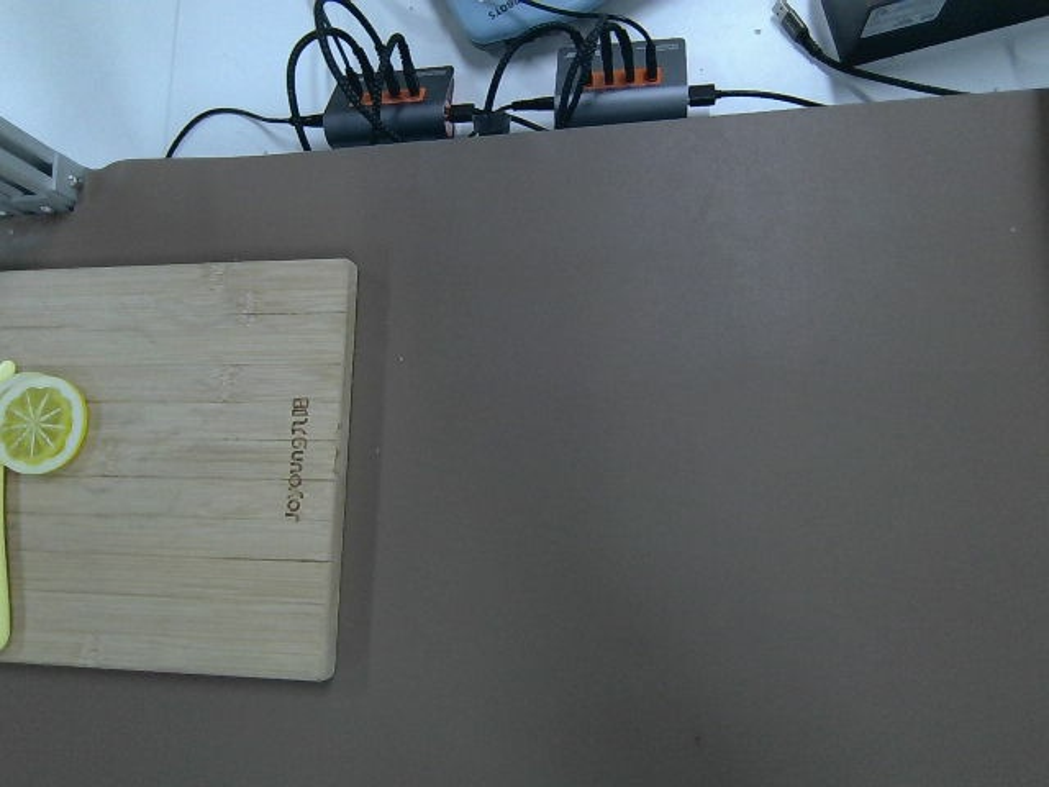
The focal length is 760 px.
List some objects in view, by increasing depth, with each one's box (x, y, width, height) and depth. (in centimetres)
- wooden cutting board: [0, 259, 356, 421], 43.2 cm
- lemon slice: [0, 374, 89, 100], 44.9 cm
- gray metal bracket: [0, 118, 87, 100], 46.2 cm
- black power adapter: [323, 66, 131, 82], 54.3 cm

